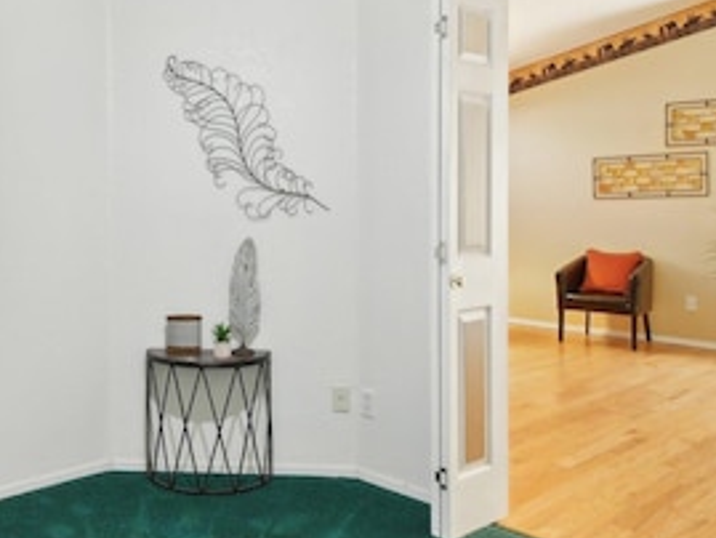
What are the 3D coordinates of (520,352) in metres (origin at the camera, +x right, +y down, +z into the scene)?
(1.30, 0.69, 7.34)

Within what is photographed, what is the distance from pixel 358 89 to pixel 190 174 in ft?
2.77

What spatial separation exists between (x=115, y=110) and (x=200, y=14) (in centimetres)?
58

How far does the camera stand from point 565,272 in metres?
7.98

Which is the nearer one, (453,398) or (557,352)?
(453,398)

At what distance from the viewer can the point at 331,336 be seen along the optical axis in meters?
3.75

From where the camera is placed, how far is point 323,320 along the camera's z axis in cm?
374

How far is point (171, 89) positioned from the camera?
11.7 ft

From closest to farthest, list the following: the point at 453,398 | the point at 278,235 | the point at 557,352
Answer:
the point at 453,398 → the point at 278,235 → the point at 557,352

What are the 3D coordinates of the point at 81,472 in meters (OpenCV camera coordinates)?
(-1.23, 0.90, 3.54)

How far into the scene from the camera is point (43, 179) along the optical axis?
333 cm

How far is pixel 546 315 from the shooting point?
8.74m

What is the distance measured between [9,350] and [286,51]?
5.81 ft

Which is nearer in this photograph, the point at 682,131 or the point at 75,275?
the point at 75,275

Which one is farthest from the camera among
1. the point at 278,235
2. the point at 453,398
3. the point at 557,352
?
the point at 557,352

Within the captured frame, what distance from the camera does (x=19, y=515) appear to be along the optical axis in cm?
309

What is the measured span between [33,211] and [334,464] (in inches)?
68.8

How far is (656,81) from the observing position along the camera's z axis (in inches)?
307

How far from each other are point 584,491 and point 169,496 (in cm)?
179

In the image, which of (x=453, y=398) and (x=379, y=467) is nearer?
(x=453, y=398)

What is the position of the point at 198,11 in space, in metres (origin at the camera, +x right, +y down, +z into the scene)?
(-0.72, -1.16, 3.55)

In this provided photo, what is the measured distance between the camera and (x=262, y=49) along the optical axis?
11.8ft

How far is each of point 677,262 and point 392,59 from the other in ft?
16.3
